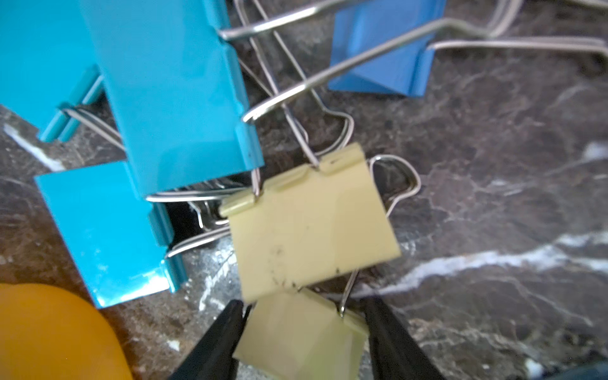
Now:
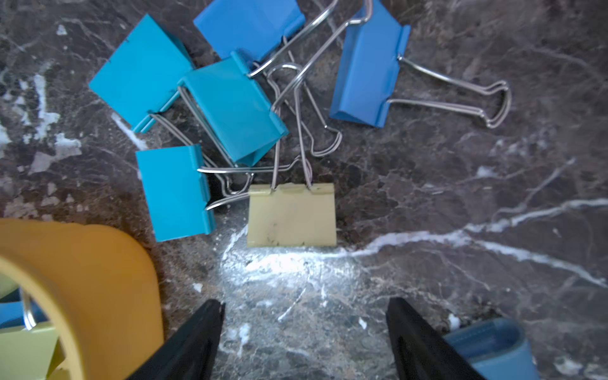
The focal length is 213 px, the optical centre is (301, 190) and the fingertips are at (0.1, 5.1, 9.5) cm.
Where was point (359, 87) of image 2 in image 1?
[378, 29]
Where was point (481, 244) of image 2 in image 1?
[584, 263]
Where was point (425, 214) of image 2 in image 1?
[493, 227]
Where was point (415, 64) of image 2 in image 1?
out of view
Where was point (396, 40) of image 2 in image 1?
out of view
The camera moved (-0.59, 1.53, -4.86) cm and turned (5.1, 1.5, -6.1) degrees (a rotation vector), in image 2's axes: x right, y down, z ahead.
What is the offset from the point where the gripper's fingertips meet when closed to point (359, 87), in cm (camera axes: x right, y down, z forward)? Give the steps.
In image 1: (378, 29)
Lens distortion: small
Without the rotation = (378, 29) rotated by (-5.1, -1.5, 6.1) degrees = (382, 66)
Shift in x = 382 - 359 = 23 px
Pixels from centre = 382 - 301 = 81 px
Depth = (focal length * move right - pixels from centre * move ahead) / shift = (213 * (-0.59) - 81 * (-4.86)) / 23 = (-125.67 - (-393.66)) / 23 = 267.99 / 23 = 11.7 cm
Right of the camera ~ 3.2 cm
Down from the camera ~ -5.2 cm
Offset = (right, down, depth) - fingertips = (3.2, -5.2, 11.7) - (0.1, 5.1, 9.5) = (3.1, -10.3, 2.2) cm
Is that point where the fingertips would close? no
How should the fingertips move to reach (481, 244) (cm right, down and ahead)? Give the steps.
In image 1: (584, 263)
Lens distortion: small
Without the rotation = (584, 263) rotated by (-5.1, -1.5, 6.1) degrees = (570, 312)
Shift in x = 570 - 481 = 89 px
Pixels from centre = 570 - 301 = 269 px
Depth = (focal length * move right - pixels from centre * move ahead) / shift = (213 * (-0.59) - 269 * (-4.86)) / 89 = (-125.67 - (-1307.34)) / 89 = 1181.67 / 89 = 13.3 cm
Right of the camera ~ 11.3 cm
Down from the camera ~ 3.1 cm
Offset = (right, down, depth) - fingertips = (11.3, 3.1, 13.3) - (0.1, 5.1, 9.5) = (11.2, -2.0, 3.8) cm
Is that point where the fingertips would close? no
